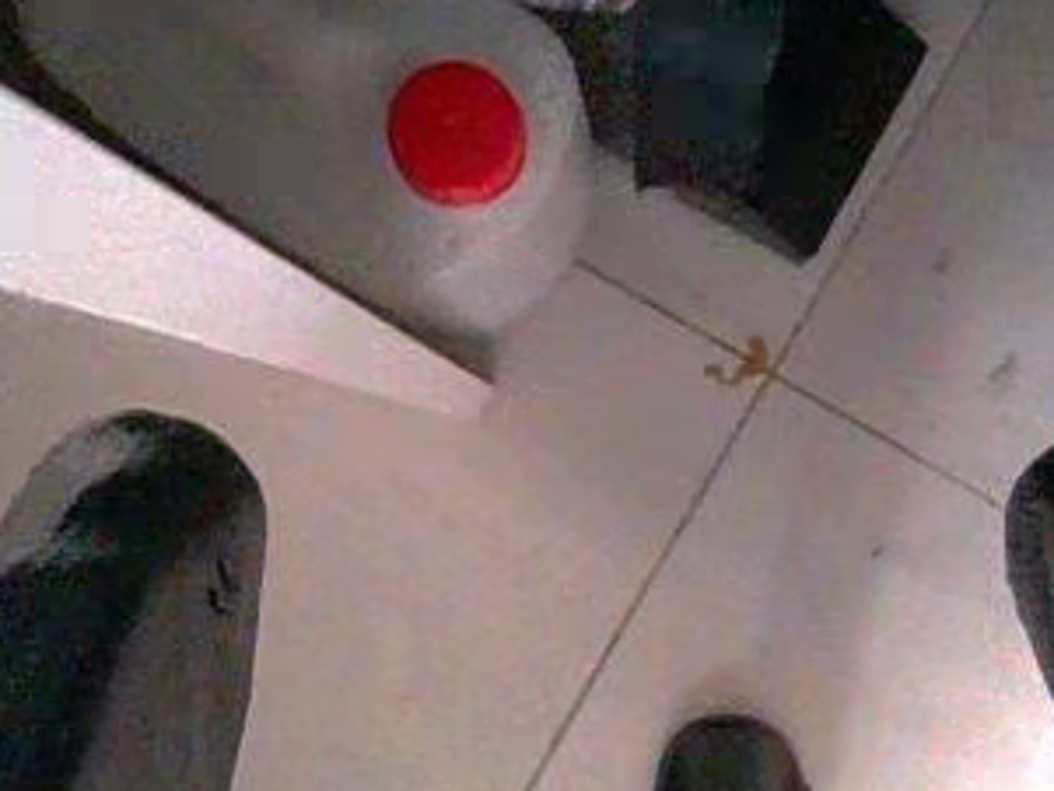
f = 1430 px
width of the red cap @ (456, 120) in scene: 1.6 inches
